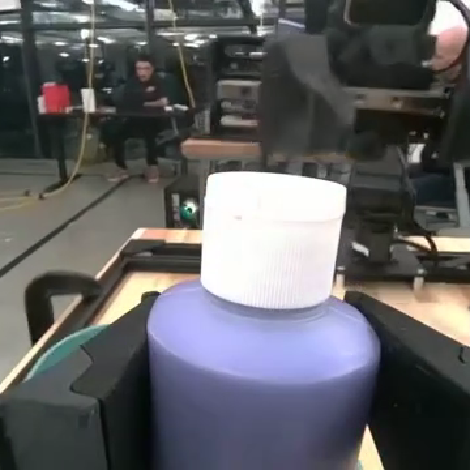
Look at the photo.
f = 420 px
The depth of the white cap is 73 mm.
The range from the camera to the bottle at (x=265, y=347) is 73 mm.
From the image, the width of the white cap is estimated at 25 mm.
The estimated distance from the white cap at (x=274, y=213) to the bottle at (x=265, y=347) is 23 mm.
